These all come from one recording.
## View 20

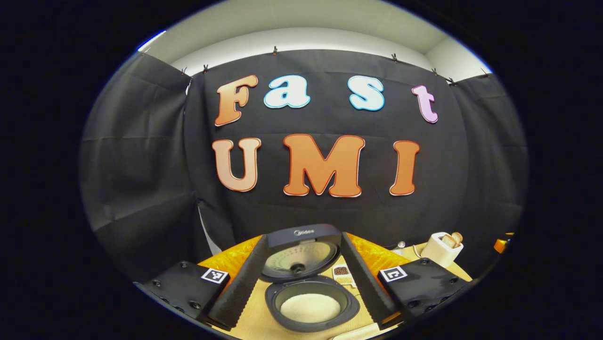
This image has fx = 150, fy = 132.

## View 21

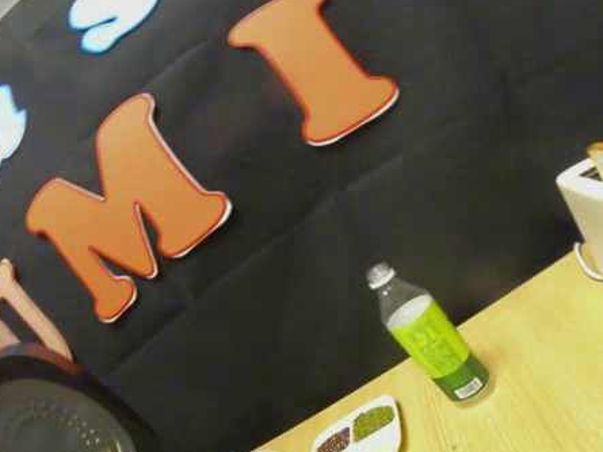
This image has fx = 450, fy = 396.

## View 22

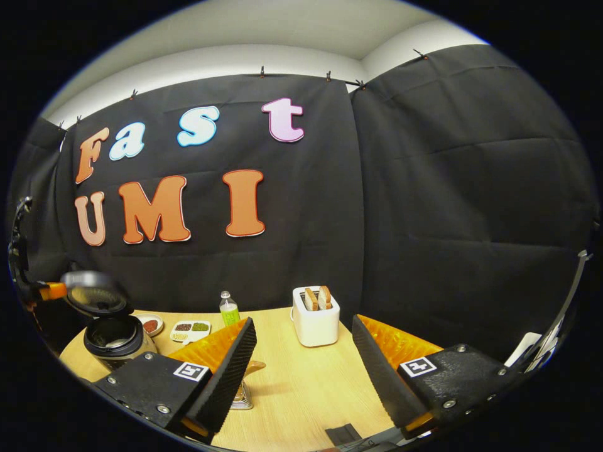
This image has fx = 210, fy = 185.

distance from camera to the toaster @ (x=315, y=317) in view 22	53 cm
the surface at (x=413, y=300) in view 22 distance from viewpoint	70 cm
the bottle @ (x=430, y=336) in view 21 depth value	45 cm
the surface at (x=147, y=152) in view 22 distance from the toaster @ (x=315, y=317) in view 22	105 cm
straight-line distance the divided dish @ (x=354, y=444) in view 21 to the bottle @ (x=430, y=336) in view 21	24 cm
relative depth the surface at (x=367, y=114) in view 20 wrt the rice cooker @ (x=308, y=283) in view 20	32 cm
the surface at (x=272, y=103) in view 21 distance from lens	70 cm
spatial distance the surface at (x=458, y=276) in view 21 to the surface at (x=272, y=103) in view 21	46 cm
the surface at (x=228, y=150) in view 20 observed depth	76 cm
